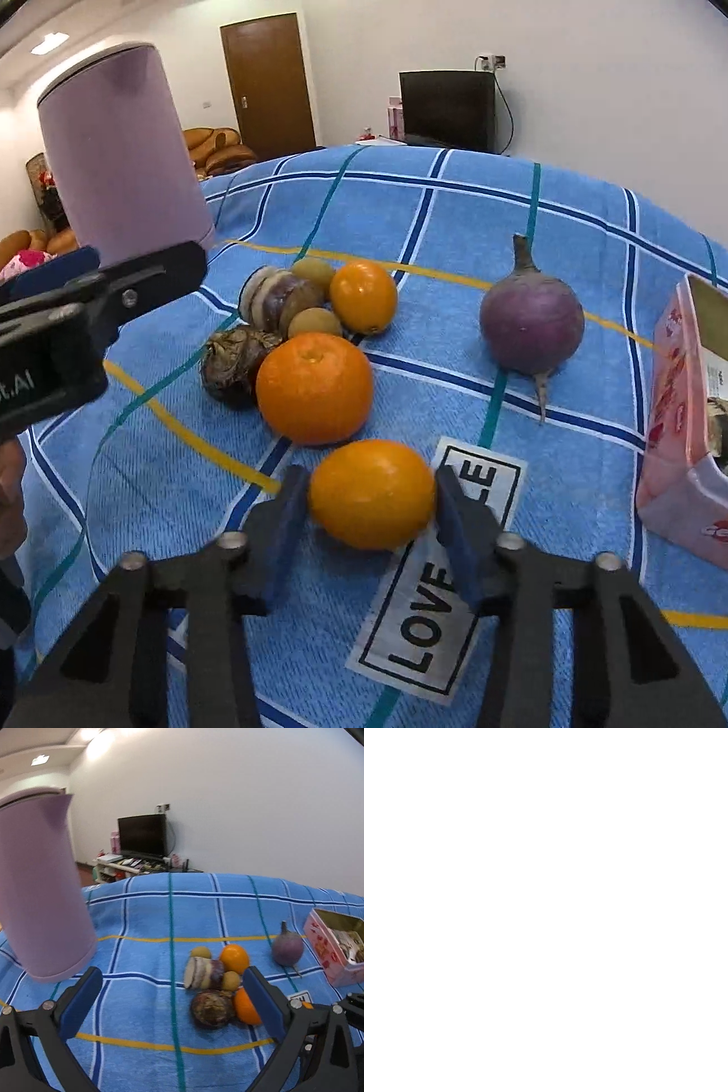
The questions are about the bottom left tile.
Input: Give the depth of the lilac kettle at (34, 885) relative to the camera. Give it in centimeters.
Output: 12.3 cm
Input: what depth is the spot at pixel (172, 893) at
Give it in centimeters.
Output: 28.4 cm
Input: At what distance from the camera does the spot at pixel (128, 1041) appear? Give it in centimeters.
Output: 11.2 cm
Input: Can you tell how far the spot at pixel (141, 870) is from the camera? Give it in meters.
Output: 1.584 m
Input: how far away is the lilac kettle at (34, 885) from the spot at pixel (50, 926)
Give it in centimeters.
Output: 5.1 cm
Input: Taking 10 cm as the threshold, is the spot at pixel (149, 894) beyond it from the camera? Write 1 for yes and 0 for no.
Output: 1
